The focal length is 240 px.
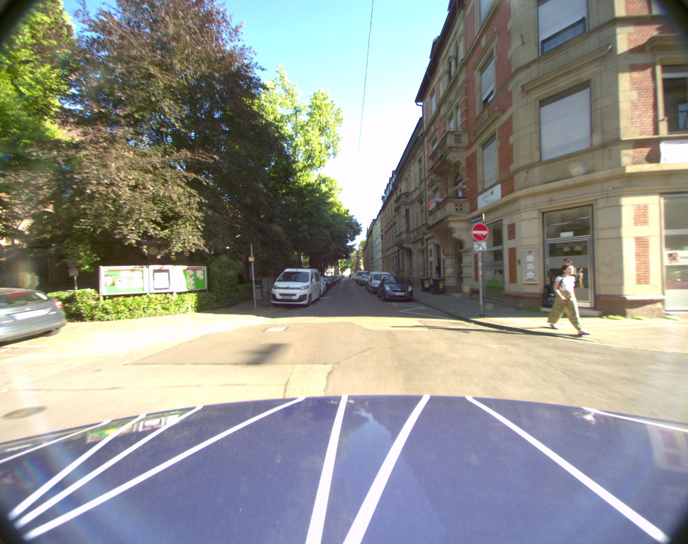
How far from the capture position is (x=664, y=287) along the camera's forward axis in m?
6.89

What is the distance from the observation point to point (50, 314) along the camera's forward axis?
21.0 feet

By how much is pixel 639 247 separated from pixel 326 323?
9426mm

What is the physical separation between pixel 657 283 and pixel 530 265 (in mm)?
2895

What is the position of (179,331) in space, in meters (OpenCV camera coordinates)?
(-5.35, 1.84, 7.77)

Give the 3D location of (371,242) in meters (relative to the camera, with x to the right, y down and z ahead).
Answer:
(6.68, -8.35, 62.63)

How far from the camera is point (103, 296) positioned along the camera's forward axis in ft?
29.0

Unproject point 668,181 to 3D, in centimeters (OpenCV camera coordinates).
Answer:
(904, -261, 676)

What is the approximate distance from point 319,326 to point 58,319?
709 centimetres

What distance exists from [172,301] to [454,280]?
14.2m

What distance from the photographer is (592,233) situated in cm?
745

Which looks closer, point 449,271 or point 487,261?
point 487,261

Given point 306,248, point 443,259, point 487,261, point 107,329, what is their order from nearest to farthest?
point 107,329 < point 487,261 < point 443,259 < point 306,248

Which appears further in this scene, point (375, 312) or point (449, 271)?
point (449, 271)

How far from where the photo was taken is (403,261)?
1057 inches

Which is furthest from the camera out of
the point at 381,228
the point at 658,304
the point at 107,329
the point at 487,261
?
the point at 381,228

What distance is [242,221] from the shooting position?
12443 mm

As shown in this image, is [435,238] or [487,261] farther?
[435,238]

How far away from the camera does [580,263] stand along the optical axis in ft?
25.3

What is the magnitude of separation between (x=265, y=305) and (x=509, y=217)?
12124 millimetres

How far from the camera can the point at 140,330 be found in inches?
309

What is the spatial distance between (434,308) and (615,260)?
5686mm

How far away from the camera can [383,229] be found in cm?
3941
